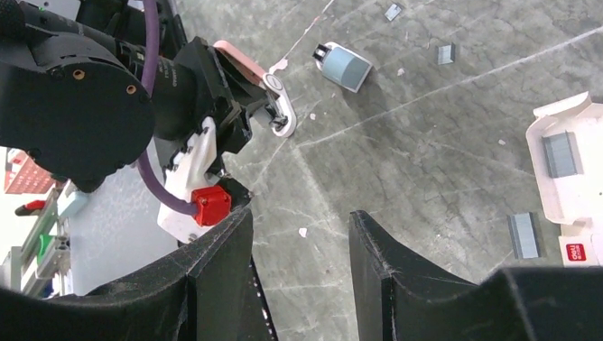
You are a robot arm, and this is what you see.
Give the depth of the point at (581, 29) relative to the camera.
0.221 metres
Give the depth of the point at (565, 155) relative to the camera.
0.216 metres
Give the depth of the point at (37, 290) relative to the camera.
0.898 metres
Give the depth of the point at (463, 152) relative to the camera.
0.261 metres
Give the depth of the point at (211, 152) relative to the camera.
0.261 metres
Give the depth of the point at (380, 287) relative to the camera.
0.078 metres
